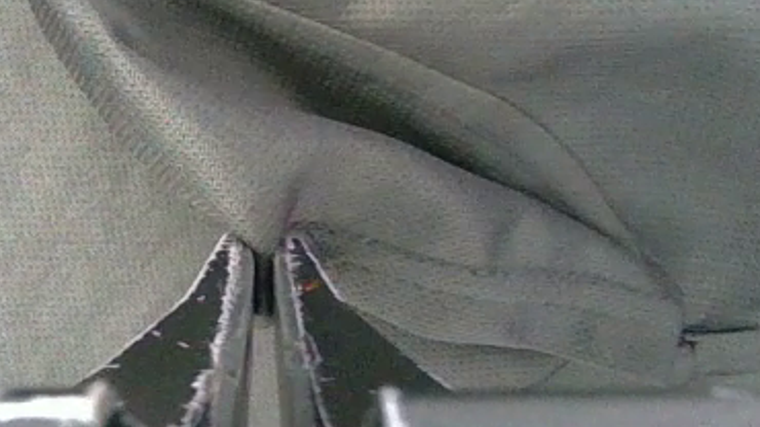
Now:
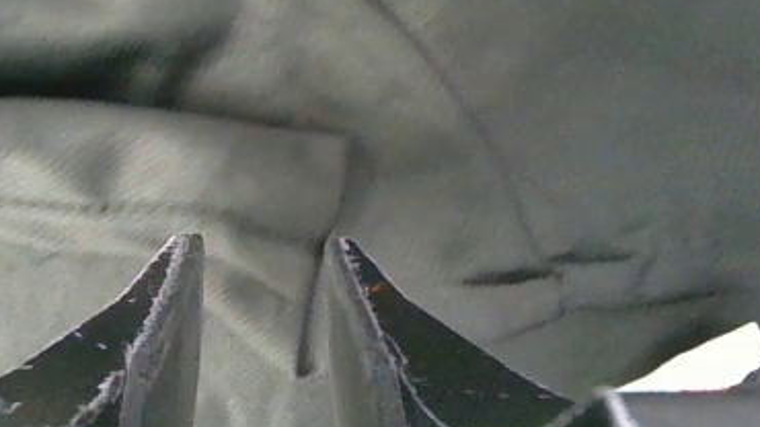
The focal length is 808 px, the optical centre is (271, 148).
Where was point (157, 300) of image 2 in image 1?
on the gripper
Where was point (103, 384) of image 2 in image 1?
on the gripper
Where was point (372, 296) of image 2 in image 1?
on the gripper
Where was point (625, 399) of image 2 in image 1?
on the gripper
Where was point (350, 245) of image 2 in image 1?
on the gripper
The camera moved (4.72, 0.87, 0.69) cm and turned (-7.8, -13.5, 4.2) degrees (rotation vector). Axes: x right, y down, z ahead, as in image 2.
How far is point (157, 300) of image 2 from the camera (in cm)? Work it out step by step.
Same point in image 1: it moves with the camera, so can't triangulate
Depth ≈ 10.9 cm
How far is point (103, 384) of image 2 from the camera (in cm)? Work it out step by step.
Same point in image 1: it moves with the camera, so can't triangulate
Depth ≈ 8.1 cm
